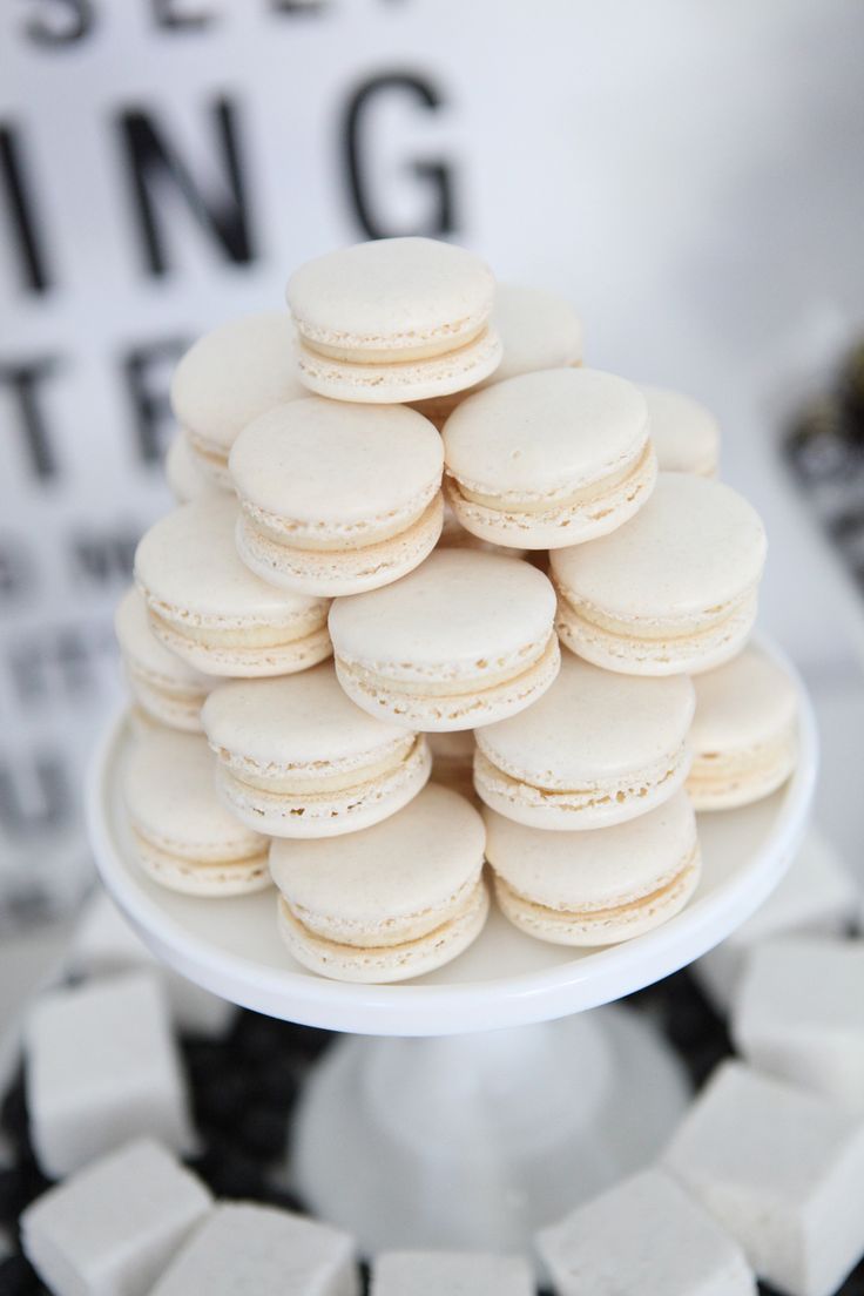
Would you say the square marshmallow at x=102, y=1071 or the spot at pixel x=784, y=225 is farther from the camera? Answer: The spot at pixel x=784, y=225
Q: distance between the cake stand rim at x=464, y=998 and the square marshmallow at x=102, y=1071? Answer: 0.143 m
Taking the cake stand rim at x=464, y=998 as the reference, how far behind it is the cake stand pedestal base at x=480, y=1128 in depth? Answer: 0.091 m
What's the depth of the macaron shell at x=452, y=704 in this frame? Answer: 0.387 m
